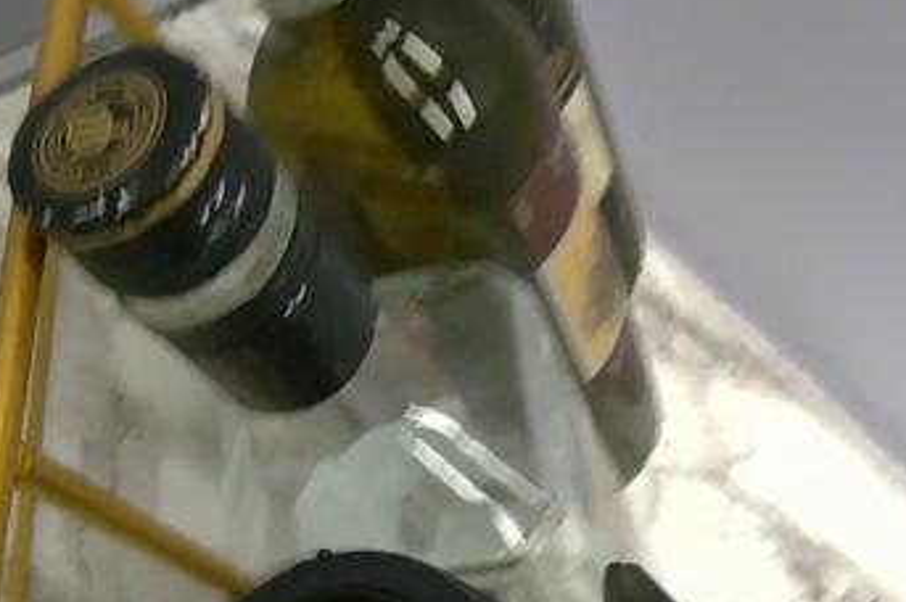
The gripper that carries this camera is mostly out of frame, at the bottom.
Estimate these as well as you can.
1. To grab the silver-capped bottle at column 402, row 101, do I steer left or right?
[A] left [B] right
[A]
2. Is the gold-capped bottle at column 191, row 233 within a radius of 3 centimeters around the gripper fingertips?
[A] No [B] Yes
[A]
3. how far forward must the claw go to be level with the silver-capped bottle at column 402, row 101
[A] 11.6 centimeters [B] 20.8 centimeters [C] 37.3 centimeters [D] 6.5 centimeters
[A]
